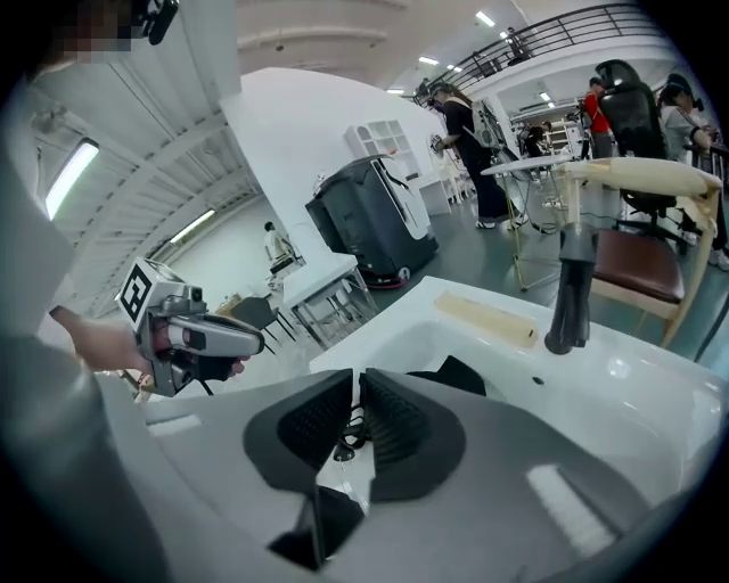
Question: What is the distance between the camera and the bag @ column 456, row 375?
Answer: 0.3 m

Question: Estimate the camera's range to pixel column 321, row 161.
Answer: 2.2 m

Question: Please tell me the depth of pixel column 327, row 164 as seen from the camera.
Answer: 2.2 m

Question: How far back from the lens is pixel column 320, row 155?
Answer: 2.1 m

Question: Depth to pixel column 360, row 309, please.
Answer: 1.6 m

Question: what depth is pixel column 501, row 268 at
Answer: 1.1 m

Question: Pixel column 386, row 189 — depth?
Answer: 1.3 m

